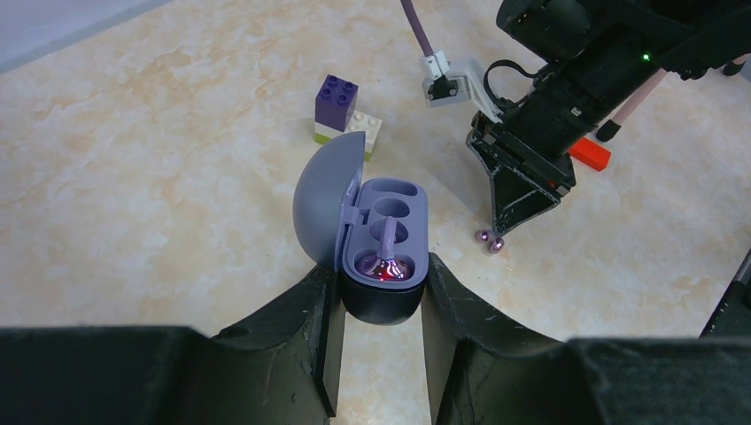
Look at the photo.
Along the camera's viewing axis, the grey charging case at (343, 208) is 4.7 in out.
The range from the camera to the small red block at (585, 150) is 18.3 in.
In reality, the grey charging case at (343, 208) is 2.3 in wide.
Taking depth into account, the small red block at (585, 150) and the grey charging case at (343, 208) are 17.4 in apart.
